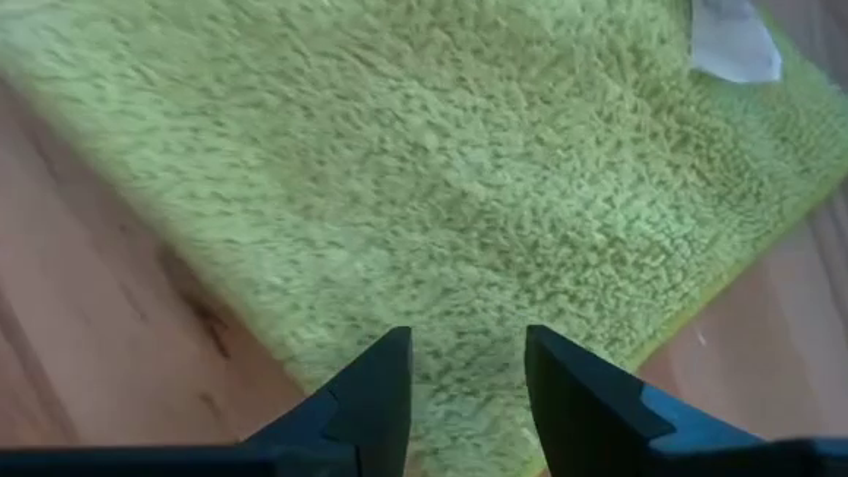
[request] how far in front of the tool tip is the small white tag, along the approach
Round it.
[reply] 0.05 metres.
[request] I need to point straight at the lime green towel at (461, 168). How much left/right, how much up/down? Round it.
[reply] Left: 0.00 metres, up: 0.04 metres.
[request] how far forward along the gripper's axis is the lime green towel relative to the finger tips
Round it.
[reply] 0.03 metres.
